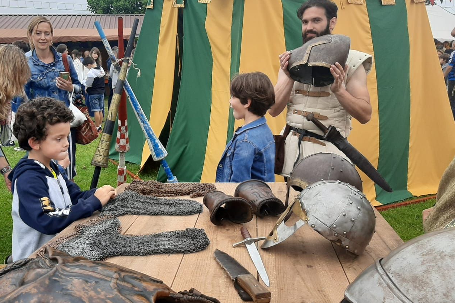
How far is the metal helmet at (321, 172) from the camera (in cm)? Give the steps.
Edges: (286, 195), (361, 180)
Actual size ≈ 37.1 cm
Size in pixels = √((361 − 286)² + (195 − 180)²) = 76 px
Focal length ≈ 450 px
Distance from the camera = focal length × actual size ÷ size in pixels = 450 × 37.1 ÷ 76 = 219.7 cm
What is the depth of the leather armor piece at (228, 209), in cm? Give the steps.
Edges: (204, 205), (251, 205)
Actual size ≈ 21.5 cm
Size in pixels = 251 − 204 = 47 px
Distance from the camera = focal length × actual size ÷ size in pixels = 450 × 21.5 ÷ 47 = 205.9 cm
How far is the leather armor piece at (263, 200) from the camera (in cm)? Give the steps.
Edges: (241, 182), (278, 215)
Actual size ≈ 23.4 cm
Size in pixels = √((278 − 241)² + (215 − 182)²) = 50 px
Distance from the camera = focal length × actual size ÷ size in pixels = 450 × 23.4 ÷ 50 = 210.6 cm
